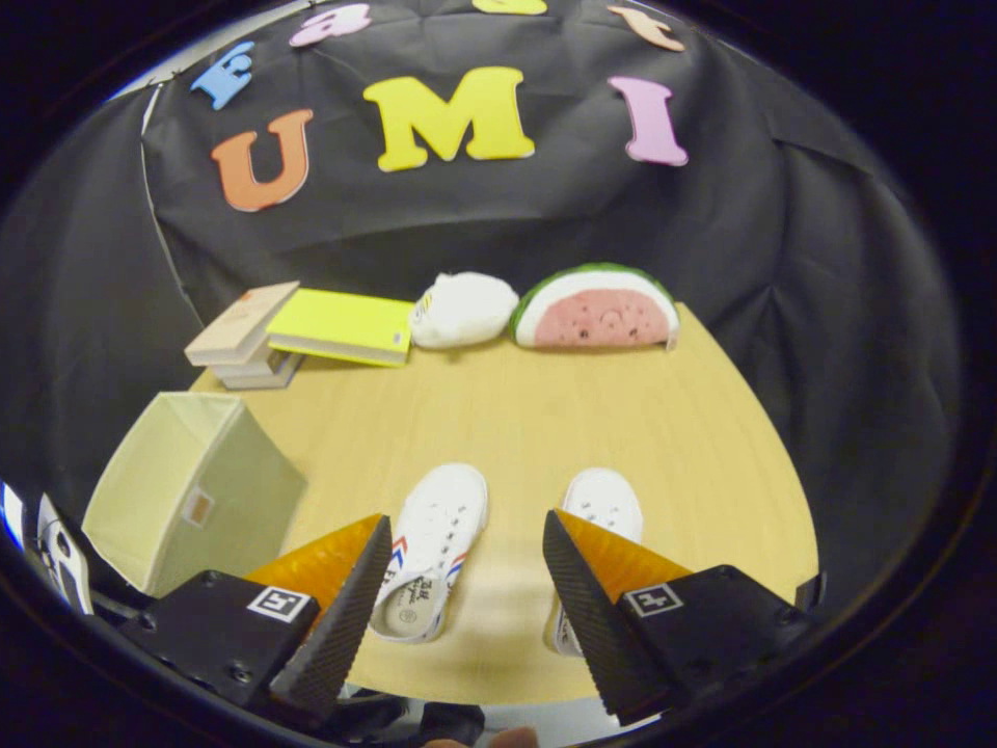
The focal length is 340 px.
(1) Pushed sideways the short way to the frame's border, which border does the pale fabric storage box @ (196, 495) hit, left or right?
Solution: left
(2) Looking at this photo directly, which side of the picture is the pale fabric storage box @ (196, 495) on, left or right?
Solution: left
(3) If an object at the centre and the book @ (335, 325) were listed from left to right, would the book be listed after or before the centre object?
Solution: before
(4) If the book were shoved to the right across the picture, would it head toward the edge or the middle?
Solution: the middle
